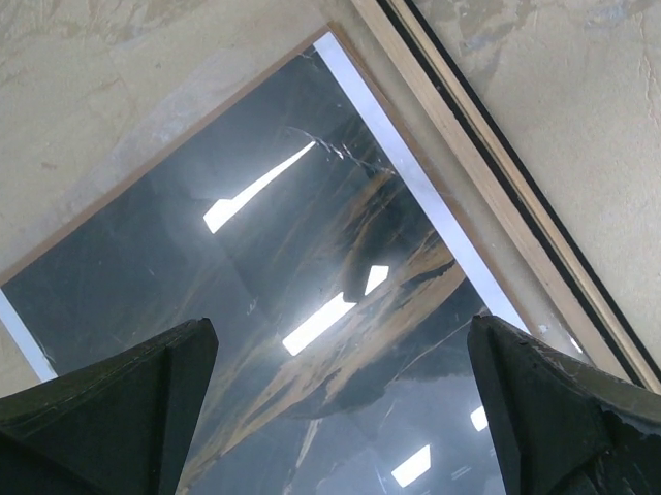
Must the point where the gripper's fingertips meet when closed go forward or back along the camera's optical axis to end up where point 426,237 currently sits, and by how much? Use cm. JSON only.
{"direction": "forward", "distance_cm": 11.6}

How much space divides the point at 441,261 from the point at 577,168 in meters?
0.095

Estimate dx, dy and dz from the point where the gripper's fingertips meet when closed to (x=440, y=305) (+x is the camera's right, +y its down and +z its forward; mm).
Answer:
(62, 9, 117)

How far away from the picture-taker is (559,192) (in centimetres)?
24.7

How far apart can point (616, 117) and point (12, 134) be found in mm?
390

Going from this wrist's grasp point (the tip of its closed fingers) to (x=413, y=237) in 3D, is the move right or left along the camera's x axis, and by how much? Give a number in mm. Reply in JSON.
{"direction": "right", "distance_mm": 46}

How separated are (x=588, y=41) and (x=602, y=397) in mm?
238

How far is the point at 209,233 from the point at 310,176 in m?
0.076

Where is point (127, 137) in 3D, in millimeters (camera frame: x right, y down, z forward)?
(-133, -73, 305)

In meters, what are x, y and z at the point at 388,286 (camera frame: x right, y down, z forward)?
(0.036, 0.024, 0.271)

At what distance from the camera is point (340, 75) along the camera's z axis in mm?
267

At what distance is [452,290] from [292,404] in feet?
0.417

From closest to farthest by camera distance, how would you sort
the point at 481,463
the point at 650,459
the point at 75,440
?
the point at 650,459
the point at 75,440
the point at 481,463

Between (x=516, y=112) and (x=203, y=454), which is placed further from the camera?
(x=203, y=454)

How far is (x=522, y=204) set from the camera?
0.252 m

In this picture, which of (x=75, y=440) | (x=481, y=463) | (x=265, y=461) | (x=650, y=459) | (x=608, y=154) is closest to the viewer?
(x=650, y=459)

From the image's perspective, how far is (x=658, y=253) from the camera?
0.778 ft

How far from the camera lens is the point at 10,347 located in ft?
1.100

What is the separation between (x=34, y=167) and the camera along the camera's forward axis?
0.322 meters

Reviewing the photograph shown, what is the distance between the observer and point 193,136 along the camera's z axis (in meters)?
0.291

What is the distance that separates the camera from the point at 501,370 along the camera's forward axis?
0.121 metres

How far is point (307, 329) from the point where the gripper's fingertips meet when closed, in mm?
140

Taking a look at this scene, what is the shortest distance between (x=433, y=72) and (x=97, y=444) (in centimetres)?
24.6

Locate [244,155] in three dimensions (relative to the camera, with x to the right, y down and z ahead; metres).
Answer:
(-0.054, -0.058, 0.285)

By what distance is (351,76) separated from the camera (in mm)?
266

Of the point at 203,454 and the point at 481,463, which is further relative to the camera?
the point at 203,454

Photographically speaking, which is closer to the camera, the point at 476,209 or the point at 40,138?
the point at 476,209
